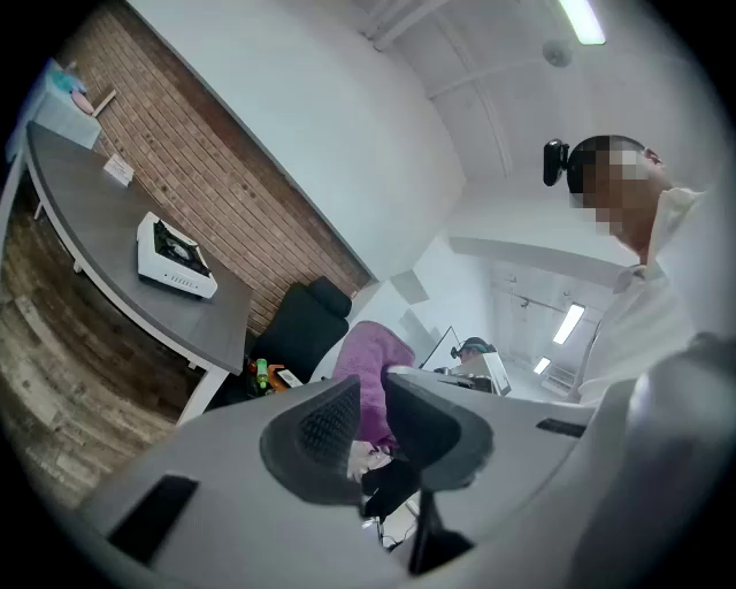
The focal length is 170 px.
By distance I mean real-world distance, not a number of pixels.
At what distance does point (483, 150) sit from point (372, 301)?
1.916 metres

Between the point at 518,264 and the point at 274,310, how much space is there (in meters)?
1.882

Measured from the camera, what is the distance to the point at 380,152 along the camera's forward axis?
3.589 ft

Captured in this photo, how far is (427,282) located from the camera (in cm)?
143.9

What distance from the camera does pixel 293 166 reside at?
84.6 cm

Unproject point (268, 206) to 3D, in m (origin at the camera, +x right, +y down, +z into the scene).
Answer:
(-0.653, -0.539, 0.953)

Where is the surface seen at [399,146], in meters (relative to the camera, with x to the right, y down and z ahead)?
(0.229, -1.165, 1.159)

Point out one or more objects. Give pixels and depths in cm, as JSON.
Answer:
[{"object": "cloth", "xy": [370, 362], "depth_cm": 13.3}]

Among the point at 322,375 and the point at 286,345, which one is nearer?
the point at 286,345

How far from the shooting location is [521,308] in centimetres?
258.5

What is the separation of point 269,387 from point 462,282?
6.898 feet

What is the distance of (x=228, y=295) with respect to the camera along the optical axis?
2.213ft

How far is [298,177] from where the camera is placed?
2.902 feet

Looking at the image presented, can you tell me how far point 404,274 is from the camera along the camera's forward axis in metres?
1.352

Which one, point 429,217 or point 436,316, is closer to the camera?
point 429,217

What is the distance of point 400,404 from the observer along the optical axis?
0.092 m

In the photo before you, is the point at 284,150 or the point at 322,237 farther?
the point at 322,237

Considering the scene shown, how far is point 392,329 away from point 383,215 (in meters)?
1.000
